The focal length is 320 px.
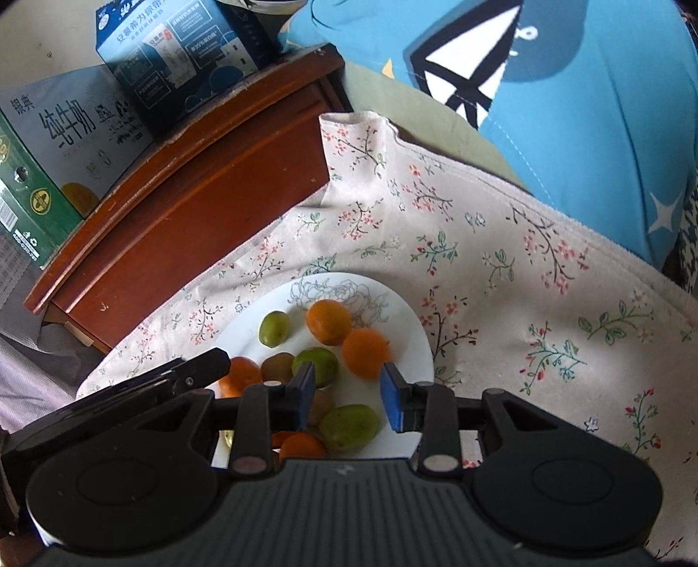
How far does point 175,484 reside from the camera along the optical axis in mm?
46

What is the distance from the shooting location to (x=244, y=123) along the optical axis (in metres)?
0.284

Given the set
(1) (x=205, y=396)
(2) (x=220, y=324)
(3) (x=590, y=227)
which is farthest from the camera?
(2) (x=220, y=324)

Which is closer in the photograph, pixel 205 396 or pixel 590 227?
pixel 205 396

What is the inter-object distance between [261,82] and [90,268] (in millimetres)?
289

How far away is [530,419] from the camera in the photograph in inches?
2.77

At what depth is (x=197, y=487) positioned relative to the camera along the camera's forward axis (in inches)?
1.82

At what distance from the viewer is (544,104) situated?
9.6 centimetres

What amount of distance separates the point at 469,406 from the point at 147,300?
1.330 ft

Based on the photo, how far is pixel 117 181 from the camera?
1.103 feet

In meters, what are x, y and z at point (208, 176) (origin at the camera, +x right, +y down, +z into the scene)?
(-0.142, -0.122, 0.305)

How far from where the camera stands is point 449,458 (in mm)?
59

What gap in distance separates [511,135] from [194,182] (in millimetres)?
299

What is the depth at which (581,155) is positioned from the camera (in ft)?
0.314

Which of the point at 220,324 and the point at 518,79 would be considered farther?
the point at 220,324

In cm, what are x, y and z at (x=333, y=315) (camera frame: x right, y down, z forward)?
(-0.8, 1.6, 22.6)

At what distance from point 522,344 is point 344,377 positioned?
12.0 cm

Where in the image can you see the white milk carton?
(70, 131)
